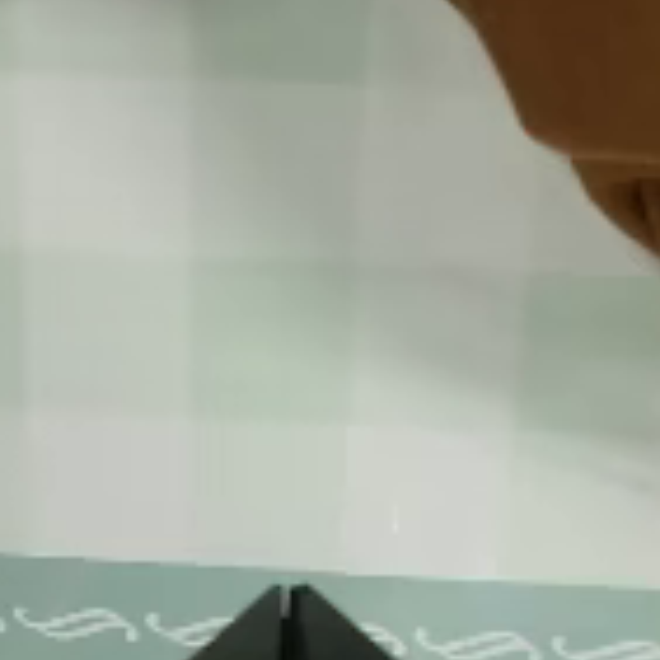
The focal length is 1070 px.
Find the distance between the spot at (652, 531) and the spot at (610, 278). Use centimeters. 6.8 centimeters
Looking at this photo, what's the depth of the spot at (222, 241)? Use centimeters. 26.2 centimeters
What's the as-the-crow-flies distance from the spot at (152, 564) to the spot at (100, 194)? Use centimeters. 9.8 centimeters
How far does the spot at (67, 587) sit from the spot at (222, 241)? Use centimeters. 10.4 centimeters
Tell me if the spot at (11, 311) is nearer to the camera than 20 centimeters. True or false? false
What is the distance between the camera and the spot at (152, 564)? Use centimeters. 28.2 centimeters
What's the distance from my viewpoint to the spot at (67, 587)? Use centimeters. 28.4 centimeters
